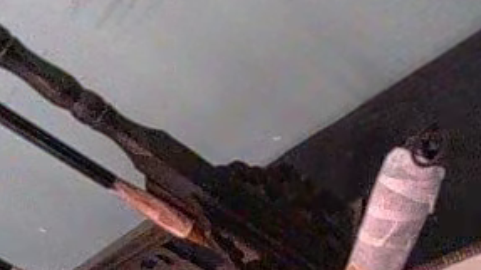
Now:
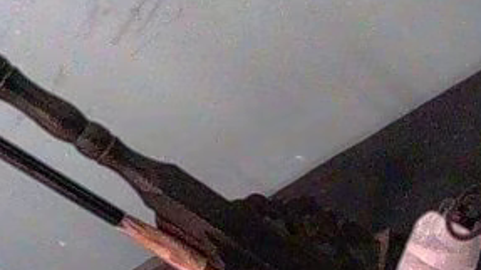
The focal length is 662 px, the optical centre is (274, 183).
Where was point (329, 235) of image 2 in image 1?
[306, 201]
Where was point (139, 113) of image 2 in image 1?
[121, 97]
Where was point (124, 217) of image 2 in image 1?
[116, 180]
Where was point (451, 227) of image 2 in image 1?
[415, 157]
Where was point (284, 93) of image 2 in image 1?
[261, 76]
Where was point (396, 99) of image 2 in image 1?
[367, 81]
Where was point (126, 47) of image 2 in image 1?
[109, 32]
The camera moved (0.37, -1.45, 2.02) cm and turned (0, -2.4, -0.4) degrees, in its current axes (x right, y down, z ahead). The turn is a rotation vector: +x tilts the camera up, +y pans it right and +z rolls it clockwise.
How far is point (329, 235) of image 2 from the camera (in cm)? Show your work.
Same point in image 1: (306, 201)
Lens distortion: small
Corrected for the turn = (306, 201) rotated by (0, 2.4, 0.4) degrees = (334, 201)
Parallax in y = 201 - 235 = -34 px
Pixels from centre = 201 - 183 = 18 px
Depth = (focal length · move down - pixels from centre · move ahead) / parallax = (662 · (-1.45) - 18 · 2.02) / (-34) = (-959.9 - 36.36) / (-34) = -996.26 / (-34) = 29.3 cm
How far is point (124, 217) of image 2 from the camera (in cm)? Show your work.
Same point in image 1: (116, 180)
Lens distortion: small
Corrected for the turn = (116, 180) rotated by (0, 2.4, 0.4) degrees = (145, 179)
Parallax in y = 179 - 217 = -38 px
Pixels from centre = 179 - 183 = -4 px
Depth = (focal length · move down - pixels from centre · move ahead) / parallax = (662 · (-1.45) - (-4) · 2.02) / (-38) = (-959.9 - (-8.08)) / (-38) = -951.82 / (-38) = 25.0 cm
